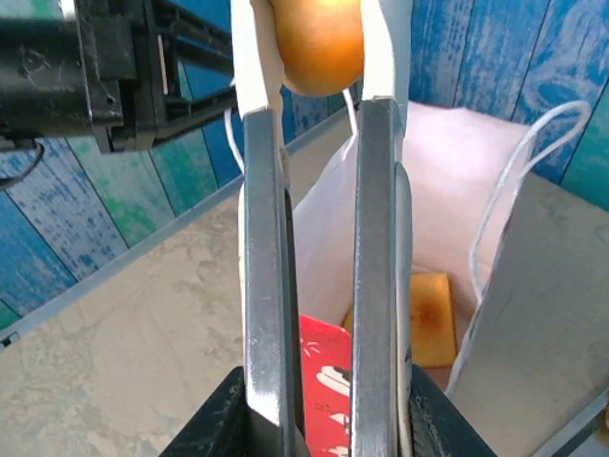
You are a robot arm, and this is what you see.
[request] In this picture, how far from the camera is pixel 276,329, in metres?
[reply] roughly 0.083 metres
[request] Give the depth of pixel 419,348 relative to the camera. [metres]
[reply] roughly 0.433 metres
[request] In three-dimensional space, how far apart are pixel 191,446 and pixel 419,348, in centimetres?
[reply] roughly 39.5 centimetres
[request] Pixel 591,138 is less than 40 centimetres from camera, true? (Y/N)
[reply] N
